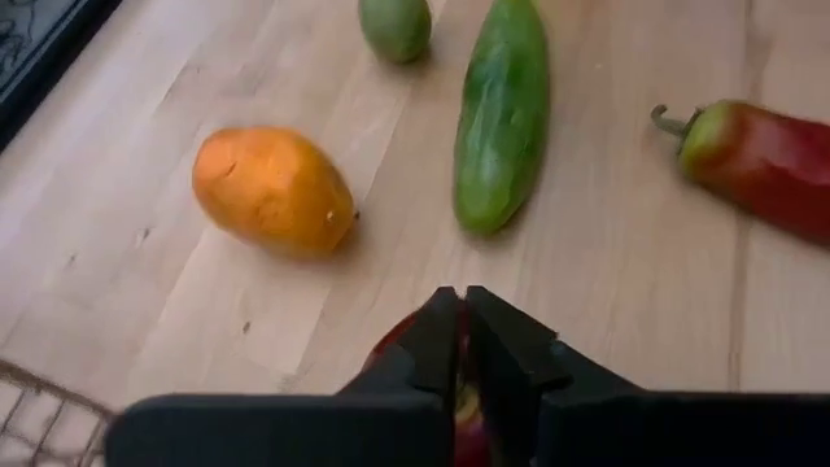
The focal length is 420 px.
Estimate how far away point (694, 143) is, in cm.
19.6
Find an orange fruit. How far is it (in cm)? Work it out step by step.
Pixel: (269, 186)
Opposite edges: (196, 157), (352, 216)
Size in the image = sqrt((352 - 196)**2 + (216 - 157)**2) = 167 px
Actual size ~ 7.9 cm
Depth = focal length * actual size / size in the image = 420 * 7.9 / 167 = 19.9 cm
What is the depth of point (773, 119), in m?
0.185
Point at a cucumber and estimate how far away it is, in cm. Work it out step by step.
Pixel: (506, 103)
Opposite edges: (461, 110), (548, 123)
Size in the image = sqrt((548 - 461)**2 + (123 - 110)**2) = 88 px
Actual size ~ 4.6 cm
Depth = focal length * actual size / size in the image = 420 * 4.6 / 88 = 22.0 cm
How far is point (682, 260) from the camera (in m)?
0.199
